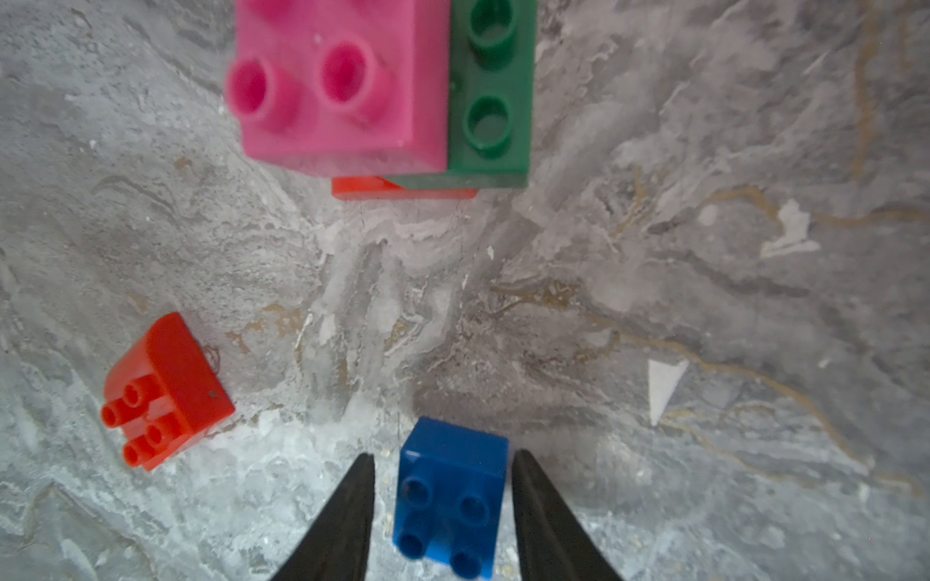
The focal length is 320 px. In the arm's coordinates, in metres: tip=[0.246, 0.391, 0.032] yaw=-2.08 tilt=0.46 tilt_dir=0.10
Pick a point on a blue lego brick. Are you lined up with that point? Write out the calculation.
Blue lego brick: pixel (448, 498)
Where the gripper would land: (449, 471)
Error right in the picture ≈ 0.002 m
Error up in the picture ≈ -0.001 m
Picture right, in the arm's axes = (cos(yaw), sin(yaw)) = (cos(-2.08), sin(-2.08)) = (-0.487, -0.873)
Picture up, in the arm's axes = (-sin(yaw), cos(yaw)) = (0.873, -0.487)
Move = error right × picture right + error up × picture up = 0.002 × (-0.487, -0.873) + (-0.001) × (0.873, -0.487) = (-0.002, -0.001) m
New position = tip + move = (0.246, 0.391) + (-0.002, -0.001) = (0.244, 0.390) m
Distance to move = √((-0.002)² + (-0.001)²) = 0.002 m
Lined up (within 0.02 m)? 0.002 < 0.02, so yes
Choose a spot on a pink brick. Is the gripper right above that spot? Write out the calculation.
Pink brick: pixel (342, 84)
Where the gripper would land: (449, 471)
Error right in the picture ≈ -0.007 m
Error up in the picture ≈ 0.084 m
Picture right, in the arm's axes = (cos(yaw), sin(yaw)) = (cos(-2.08), sin(-2.08)) = (-0.487, -0.873)
Picture up, in the arm's axes = (-sin(yaw), cos(yaw)) = (0.873, -0.487)
Move = error right × picture right + error up × picture up = -0.007 × (-0.487, -0.873) + 0.084 × (0.873, -0.487) = (0.077, -0.035) m
New position = tip + move = (0.246, 0.391) + (0.077, -0.035) = (0.323, 0.356) m
Distance to move = √(0.077² + (-0.035)²) = 0.085 m
Lined up (within 0.02 m)? 0.085 ≥ 0.02, so no
